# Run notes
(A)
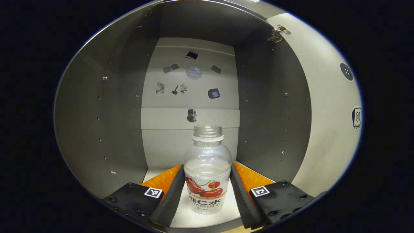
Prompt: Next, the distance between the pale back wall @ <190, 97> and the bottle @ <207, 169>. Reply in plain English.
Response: Somewhere around 29.6 cm.

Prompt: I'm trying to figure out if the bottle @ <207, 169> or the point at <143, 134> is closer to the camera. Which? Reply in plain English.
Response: The bottle @ <207, 169>, it seems.

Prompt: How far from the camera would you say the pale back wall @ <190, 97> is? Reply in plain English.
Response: Close to 35.5 cm.

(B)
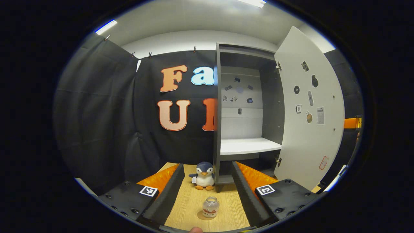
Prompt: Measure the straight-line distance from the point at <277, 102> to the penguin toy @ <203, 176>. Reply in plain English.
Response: Straight line: 68.9 cm.

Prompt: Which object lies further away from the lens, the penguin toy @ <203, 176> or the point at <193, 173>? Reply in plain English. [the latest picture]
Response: The more distant is the point at <193, 173>.

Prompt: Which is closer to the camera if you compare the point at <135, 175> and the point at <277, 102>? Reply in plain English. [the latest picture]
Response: Closer: the point at <277, 102>

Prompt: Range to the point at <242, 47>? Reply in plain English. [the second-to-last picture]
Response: 34.1 cm.

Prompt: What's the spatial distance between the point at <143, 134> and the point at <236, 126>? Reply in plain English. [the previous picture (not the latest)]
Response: Approximately 34.9 cm.

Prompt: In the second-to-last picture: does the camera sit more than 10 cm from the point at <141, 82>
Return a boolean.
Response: True

